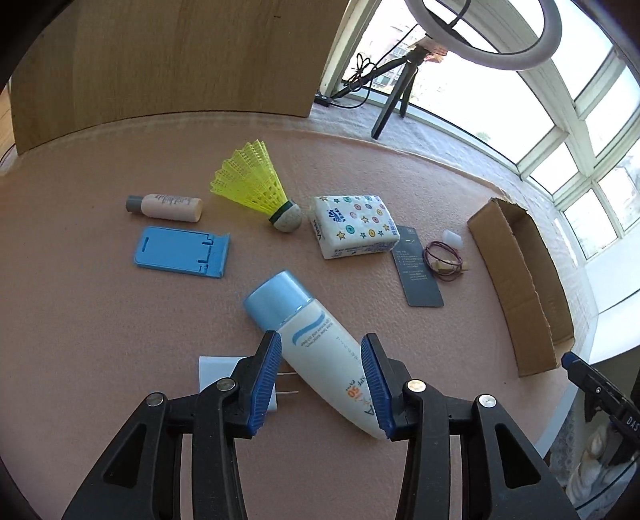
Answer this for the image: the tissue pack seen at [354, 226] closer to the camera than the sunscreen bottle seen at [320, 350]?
no
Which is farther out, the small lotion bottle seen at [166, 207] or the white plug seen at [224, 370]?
the small lotion bottle
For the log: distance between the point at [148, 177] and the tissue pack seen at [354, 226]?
21.1 centimetres
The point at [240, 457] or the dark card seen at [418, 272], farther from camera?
the dark card seen at [418, 272]
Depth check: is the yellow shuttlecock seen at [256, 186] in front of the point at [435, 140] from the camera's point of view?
yes
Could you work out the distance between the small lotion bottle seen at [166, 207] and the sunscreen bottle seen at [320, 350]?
16.2 centimetres
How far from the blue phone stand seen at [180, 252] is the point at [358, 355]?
15.1 centimetres
